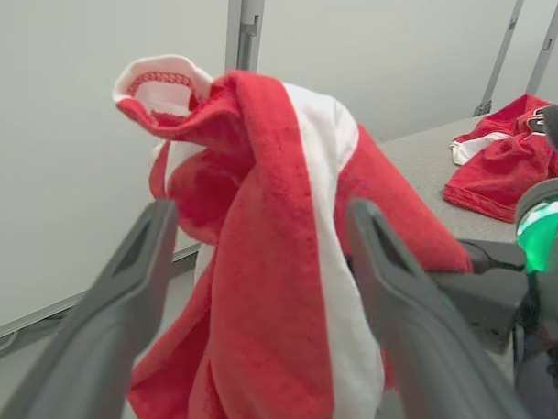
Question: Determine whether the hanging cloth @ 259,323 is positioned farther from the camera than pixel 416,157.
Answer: No.

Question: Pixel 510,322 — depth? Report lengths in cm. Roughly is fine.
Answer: 14 cm.

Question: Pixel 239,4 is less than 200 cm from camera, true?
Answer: Yes.

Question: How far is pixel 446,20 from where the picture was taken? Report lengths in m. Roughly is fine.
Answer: 1.13 m.

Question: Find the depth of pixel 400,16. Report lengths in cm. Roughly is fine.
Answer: 99 cm.

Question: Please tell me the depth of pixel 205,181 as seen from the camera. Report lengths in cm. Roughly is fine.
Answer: 15 cm.

